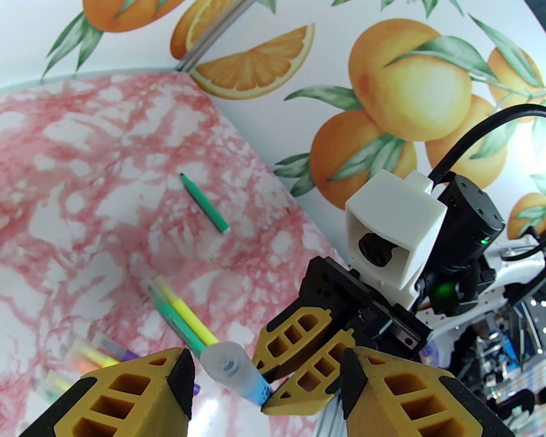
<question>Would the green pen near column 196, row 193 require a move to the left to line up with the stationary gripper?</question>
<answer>No.</answer>
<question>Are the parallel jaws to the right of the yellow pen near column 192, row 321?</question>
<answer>Yes.</answer>
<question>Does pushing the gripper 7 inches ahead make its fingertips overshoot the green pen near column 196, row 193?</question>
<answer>No.</answer>
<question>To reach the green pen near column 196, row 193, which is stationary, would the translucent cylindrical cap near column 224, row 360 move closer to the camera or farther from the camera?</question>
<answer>Farther.</answer>
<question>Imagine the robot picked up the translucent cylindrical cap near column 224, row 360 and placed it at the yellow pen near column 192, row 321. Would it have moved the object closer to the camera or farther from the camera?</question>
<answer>Farther.</answer>
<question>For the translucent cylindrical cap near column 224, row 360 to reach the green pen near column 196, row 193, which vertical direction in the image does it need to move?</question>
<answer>Up.</answer>
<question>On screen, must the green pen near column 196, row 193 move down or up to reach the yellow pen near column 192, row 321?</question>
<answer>Down.</answer>
